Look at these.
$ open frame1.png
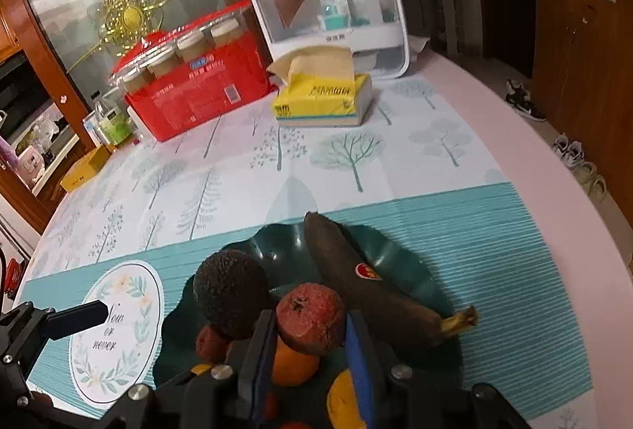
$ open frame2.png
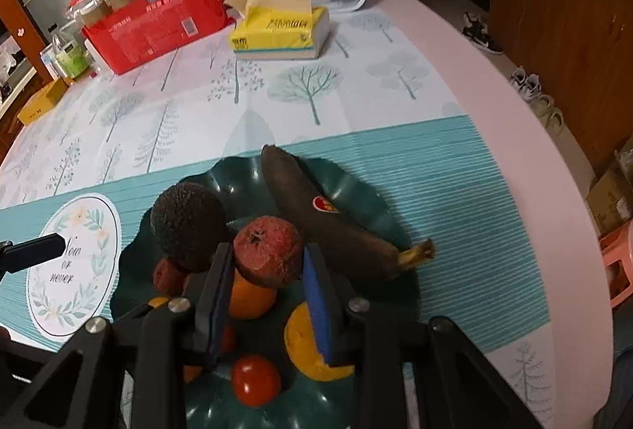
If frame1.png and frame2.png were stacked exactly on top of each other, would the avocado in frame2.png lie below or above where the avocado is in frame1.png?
above

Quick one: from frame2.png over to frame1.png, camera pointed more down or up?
up

